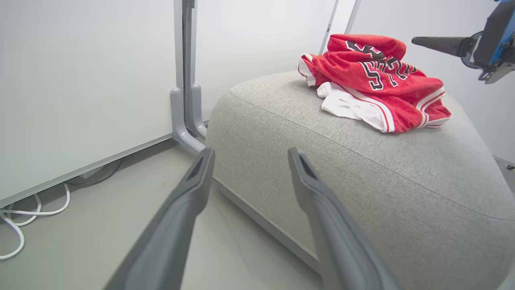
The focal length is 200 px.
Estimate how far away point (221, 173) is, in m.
0.47
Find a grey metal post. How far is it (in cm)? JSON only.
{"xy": [185, 80], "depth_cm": 64.9}
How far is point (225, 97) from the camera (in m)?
0.43
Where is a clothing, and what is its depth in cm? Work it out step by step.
Pixel: (378, 80)
Endpoints: (301, 55), (443, 104)
Size in pixels = sqrt((443 - 301)**2 + (104 - 55)**2) = 150 px
Physical size ~ 27.5 cm
Distance from the camera = focal length * physical size / size in pixels = 200 * 27.5 / 150 = 36.7 cm
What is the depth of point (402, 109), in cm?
32.0
